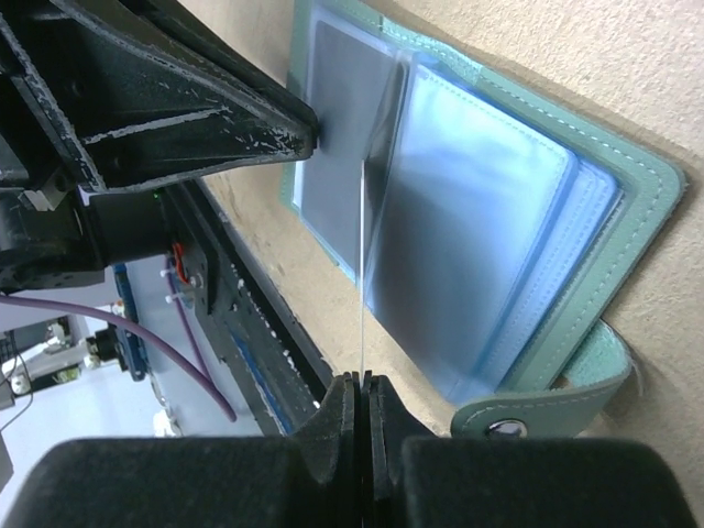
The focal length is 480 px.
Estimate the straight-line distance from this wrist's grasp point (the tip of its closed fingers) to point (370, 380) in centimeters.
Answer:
1.9

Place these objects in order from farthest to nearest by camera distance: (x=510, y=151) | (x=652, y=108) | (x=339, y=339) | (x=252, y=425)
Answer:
(x=252, y=425) > (x=339, y=339) > (x=510, y=151) > (x=652, y=108)

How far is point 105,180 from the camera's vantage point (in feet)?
0.596

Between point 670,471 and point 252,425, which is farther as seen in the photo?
point 252,425

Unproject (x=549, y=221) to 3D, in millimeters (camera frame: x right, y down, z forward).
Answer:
(48, -10, 113)

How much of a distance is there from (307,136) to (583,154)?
0.107 m

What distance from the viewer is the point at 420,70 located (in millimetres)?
140

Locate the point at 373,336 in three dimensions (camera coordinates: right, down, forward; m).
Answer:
(0.010, 0.032, 0.214)

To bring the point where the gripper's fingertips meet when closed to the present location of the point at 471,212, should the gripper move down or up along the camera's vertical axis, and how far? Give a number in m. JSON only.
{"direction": "up", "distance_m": 0.052}

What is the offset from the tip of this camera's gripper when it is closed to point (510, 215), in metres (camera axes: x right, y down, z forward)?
(0.038, -0.051, -0.024)

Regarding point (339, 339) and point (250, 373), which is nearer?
point (339, 339)

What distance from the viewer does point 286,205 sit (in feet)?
0.826

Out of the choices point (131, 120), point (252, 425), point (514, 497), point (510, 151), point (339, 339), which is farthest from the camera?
point (252, 425)

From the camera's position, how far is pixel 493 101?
4.87 inches

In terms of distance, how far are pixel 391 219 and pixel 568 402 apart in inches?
3.25

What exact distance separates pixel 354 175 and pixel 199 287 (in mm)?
276

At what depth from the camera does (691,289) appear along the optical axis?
0.098 metres

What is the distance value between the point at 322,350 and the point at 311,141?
0.409ft

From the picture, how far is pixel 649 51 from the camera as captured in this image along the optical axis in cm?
9.4

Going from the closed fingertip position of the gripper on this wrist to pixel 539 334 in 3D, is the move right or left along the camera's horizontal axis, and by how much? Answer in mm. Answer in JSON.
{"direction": "right", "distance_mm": 46}

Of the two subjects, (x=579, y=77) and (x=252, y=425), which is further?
(x=252, y=425)

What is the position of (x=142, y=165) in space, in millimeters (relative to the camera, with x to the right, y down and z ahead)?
(-81, -38, 188)

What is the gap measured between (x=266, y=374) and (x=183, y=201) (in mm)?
162

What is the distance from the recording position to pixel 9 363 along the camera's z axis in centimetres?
118.1

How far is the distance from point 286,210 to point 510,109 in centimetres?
15.8

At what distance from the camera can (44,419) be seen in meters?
2.602

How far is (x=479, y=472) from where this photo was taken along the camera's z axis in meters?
0.032
